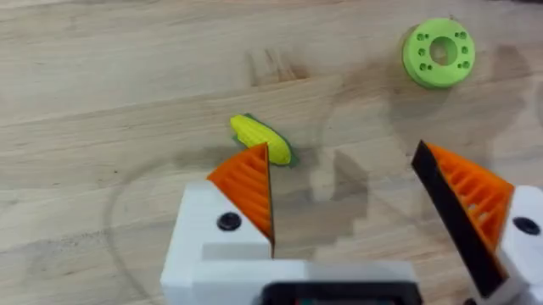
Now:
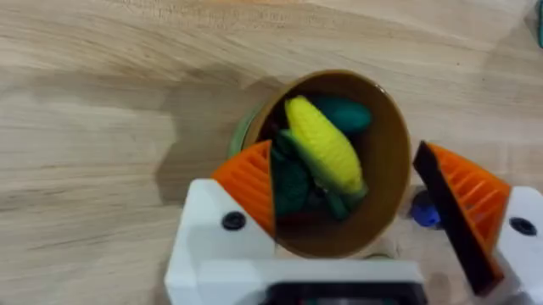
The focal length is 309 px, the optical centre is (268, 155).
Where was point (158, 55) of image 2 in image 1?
out of view
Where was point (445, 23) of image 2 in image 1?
out of view
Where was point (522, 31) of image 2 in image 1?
out of view
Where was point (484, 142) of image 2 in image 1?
out of view
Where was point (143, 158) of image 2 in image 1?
out of view
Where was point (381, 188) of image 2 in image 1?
out of view
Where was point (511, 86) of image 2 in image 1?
out of view
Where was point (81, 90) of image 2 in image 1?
out of view
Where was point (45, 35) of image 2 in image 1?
out of view
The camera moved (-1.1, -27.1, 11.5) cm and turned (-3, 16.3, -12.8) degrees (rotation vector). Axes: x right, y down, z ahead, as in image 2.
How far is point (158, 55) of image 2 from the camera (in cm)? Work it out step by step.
In image 1: out of view, so can't triangulate
Depth by eye: about 27.3 cm
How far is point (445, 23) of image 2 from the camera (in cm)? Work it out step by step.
In image 1: out of view, so can't triangulate
Depth by eye: about 42.4 cm
